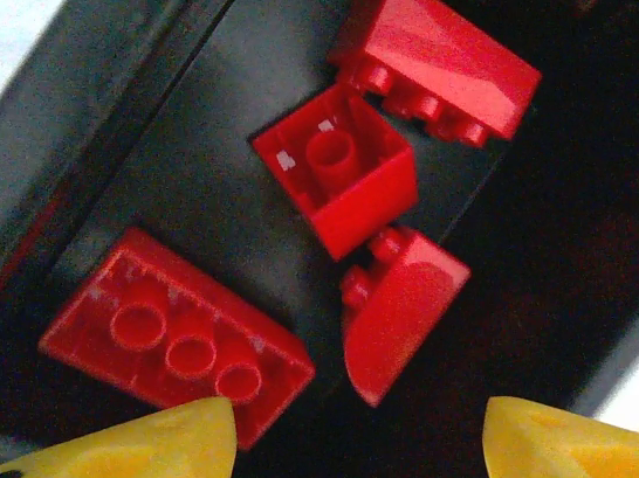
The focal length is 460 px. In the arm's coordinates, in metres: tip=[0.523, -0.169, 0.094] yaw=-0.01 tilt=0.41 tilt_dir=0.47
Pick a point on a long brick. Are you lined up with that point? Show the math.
Long brick: pixel (177, 333)
Where the gripper would land: (286, 303)
Offset right in the image ≈ -0.034 m
Offset up in the image ≈ 0.005 m, after correcting for the viewing angle (in raw pixels, the point is below the landing spot)
Image right, in the arm's axes = (cos(yaw), sin(yaw)) = (cos(-0.01), sin(-0.01)) = (1.000, -0.010)
Image up, in the arm's axes = (-sin(yaw), cos(yaw)) = (0.010, 1.000)
Move = offset right × image right + offset up × image up = -0.034 × (1.000, -0.010) + 0.005 × (0.010, 1.000) = (-0.034, 0.005) m
New position = tip + move = (0.523, -0.169) + (-0.034, 0.005) = (0.489, -0.164) m
Length of the move = √((-0.034)² + 0.005²) = 0.034 m
Lined up (within 0.02 m)? 0.034 ≥ 0.02, so no
